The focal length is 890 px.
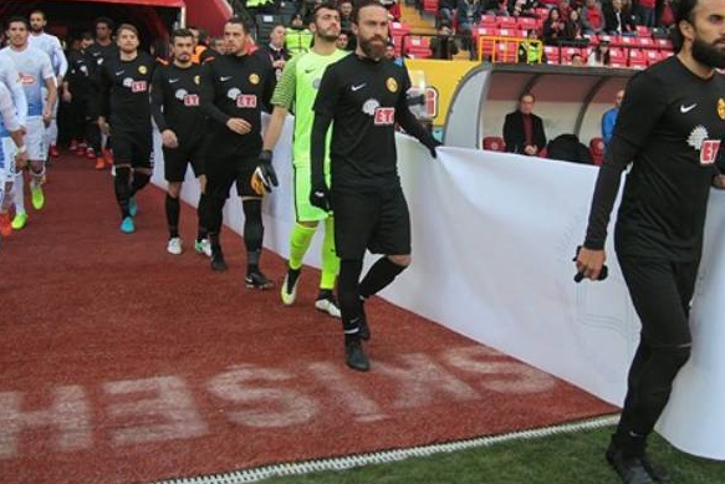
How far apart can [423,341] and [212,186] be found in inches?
101

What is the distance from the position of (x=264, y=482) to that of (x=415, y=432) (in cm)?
85

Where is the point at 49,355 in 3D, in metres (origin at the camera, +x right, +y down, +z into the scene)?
(-1.83, 0.66, 5.23)

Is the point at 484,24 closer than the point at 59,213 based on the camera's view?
No

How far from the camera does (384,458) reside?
3824 millimetres

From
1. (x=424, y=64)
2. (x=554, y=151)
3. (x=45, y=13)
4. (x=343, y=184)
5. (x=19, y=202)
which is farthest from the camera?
(x=45, y=13)

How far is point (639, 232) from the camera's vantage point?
340cm

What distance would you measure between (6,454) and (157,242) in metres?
4.98

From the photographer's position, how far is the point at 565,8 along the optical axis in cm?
1924

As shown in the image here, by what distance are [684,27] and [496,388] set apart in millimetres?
2185

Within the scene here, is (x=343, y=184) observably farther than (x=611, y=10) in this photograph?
No

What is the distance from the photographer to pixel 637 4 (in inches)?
874

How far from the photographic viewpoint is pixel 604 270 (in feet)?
11.3

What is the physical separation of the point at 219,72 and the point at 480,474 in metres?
4.35

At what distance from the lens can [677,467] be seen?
3.77 meters

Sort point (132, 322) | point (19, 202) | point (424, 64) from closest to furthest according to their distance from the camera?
point (132, 322)
point (19, 202)
point (424, 64)

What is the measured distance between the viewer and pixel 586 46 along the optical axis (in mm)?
18463

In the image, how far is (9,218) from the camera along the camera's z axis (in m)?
8.95

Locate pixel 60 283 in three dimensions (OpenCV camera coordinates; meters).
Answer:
(-2.36, 0.32, 6.97)

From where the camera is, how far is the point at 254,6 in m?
16.6

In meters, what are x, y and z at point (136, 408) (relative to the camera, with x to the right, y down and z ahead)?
(-1.11, 0.82, 4.40)

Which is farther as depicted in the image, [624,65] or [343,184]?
[624,65]

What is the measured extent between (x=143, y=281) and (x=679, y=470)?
15.0 ft
